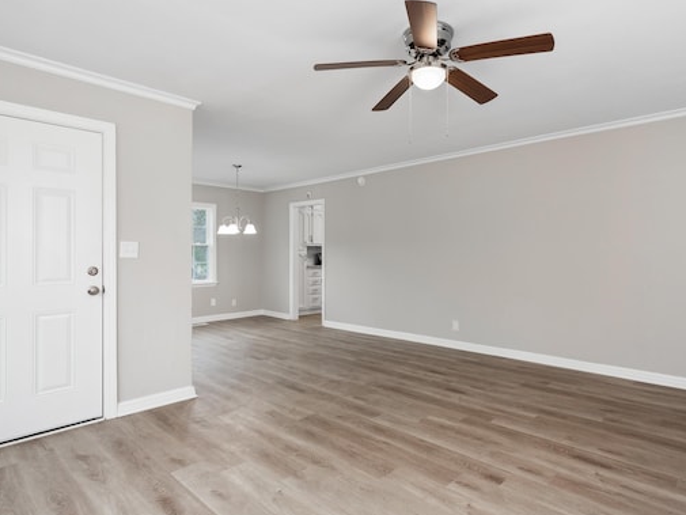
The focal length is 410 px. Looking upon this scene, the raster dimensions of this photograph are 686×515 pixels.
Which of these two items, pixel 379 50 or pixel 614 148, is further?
pixel 614 148

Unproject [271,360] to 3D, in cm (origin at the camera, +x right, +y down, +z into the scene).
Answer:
(-85, 123, 495)

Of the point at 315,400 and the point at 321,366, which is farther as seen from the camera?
the point at 321,366

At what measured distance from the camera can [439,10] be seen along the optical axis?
2211 mm

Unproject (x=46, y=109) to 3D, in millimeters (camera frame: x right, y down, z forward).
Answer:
(-2091, -1052, 2973)

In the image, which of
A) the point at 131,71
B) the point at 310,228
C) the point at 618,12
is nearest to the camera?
the point at 618,12

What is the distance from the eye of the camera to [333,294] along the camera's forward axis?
714 centimetres

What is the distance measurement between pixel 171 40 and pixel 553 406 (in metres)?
3.95

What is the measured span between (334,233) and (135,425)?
453 centimetres

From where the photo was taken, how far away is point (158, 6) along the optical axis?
7.36 feet

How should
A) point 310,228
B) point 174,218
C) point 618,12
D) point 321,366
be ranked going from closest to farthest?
point 618,12 → point 174,218 → point 321,366 → point 310,228

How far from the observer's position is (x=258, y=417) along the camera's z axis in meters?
3.26

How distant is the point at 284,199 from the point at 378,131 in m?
3.88

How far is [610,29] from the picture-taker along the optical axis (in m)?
2.37

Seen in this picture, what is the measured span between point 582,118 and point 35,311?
4.98 m

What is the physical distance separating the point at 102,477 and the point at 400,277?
174 inches

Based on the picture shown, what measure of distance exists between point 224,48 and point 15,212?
1796mm

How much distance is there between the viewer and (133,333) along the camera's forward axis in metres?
3.38

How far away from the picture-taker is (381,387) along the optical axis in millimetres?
3943

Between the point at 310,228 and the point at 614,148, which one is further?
the point at 310,228

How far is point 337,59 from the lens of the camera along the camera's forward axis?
2.80 meters

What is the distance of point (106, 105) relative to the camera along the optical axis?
3.24 meters

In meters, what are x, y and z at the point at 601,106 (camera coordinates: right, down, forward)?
(2.39, -1.39, 3.63)
